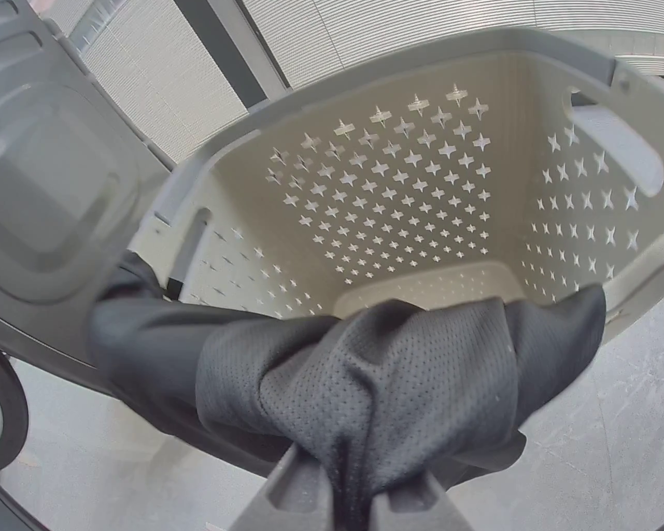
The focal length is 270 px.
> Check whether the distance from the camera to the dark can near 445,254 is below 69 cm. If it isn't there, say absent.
absent
